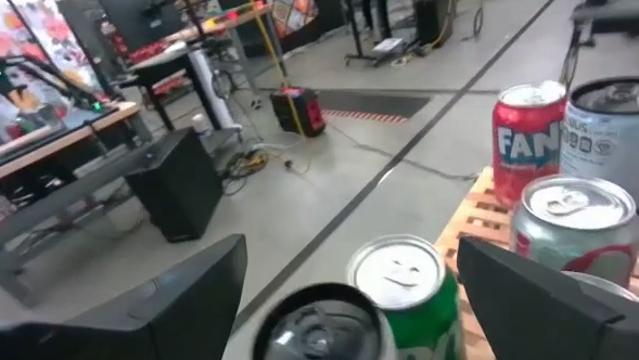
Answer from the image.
<question>From this vantage point, how far off is the tall pale can at (x=620, y=127)? Reply in plain English.</question>
<answer>The tall pale can at (x=620, y=127) sits about 20 centimeters away.</answer>
<question>What's the distance from my viewpoint to the dark-topped can at (x=320, y=336)? Reply in plain English.</question>
<answer>The camera is 13 centimeters from the dark-topped can at (x=320, y=336).</answer>
<question>Tell me how far into the scene the spot at pixel (x=213, y=168) sits, measured from the camera. Reply in plain English.</question>
<answer>I'd estimate 260 centimeters.</answer>
<question>Given the spot at pixel (x=410, y=43) and the spot at pixel (x=584, y=29), return the one farther from the camera. Reply in plain English.</question>
<answer>The spot at pixel (x=410, y=43) sits farther back.</answer>
<question>From this vantage point, how far off is the spot at pixel (x=250, y=125)? Reply in plain English.</question>
<answer>362 centimeters from the camera.</answer>
<question>Let me check the distance from the spot at pixel (x=125, y=264) to the dark-topped can at (x=320, y=336). Reply in plain English.</question>
<answer>I get 243 centimeters.</answer>
<question>dist the spot at pixel (x=250, y=125) to the tall pale can at (x=620, y=127)? Reply in plain English.</question>
<answer>About 357 centimeters.</answer>
<question>Please identify which of the spot at pixel (x=485, y=99) and the spot at pixel (x=413, y=49) is nearest the camera. Reply in plain English.</question>
<answer>The spot at pixel (x=485, y=99) is closest.</answer>
